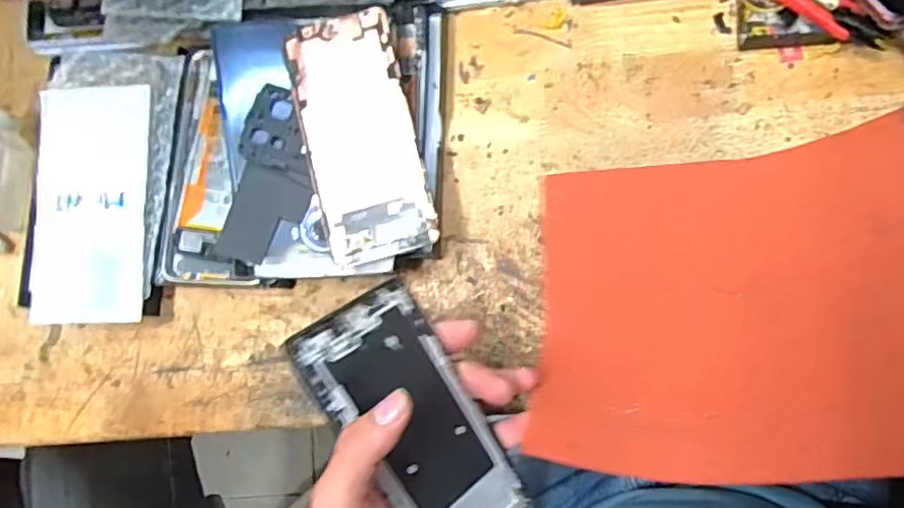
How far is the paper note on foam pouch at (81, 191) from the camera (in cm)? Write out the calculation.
Endpoints: (93, 86), (86, 325)
Actual span ≈ 16.8 cm
Span in pixels = √((93 - 86)² + (325 - 86)²) = 239 px
Focal length ≈ 580 px
Distance = focal length · actual span / span in pixels = 580 · 16.8 / 239 = 40.8 cm
